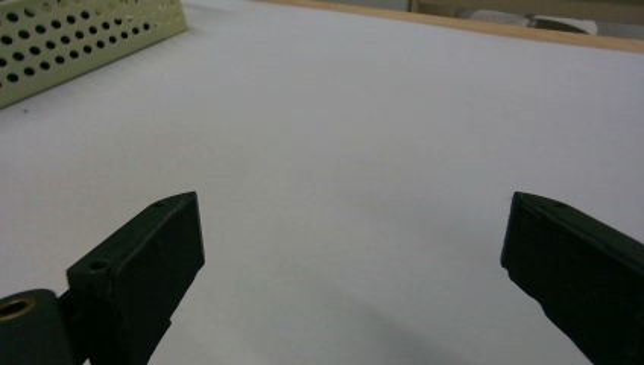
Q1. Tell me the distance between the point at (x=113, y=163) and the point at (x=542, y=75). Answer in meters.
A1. Around 0.359 m.

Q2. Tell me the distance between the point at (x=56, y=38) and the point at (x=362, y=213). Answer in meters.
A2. Around 0.366 m.

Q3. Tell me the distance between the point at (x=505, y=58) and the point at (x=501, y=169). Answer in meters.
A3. Around 0.165 m.

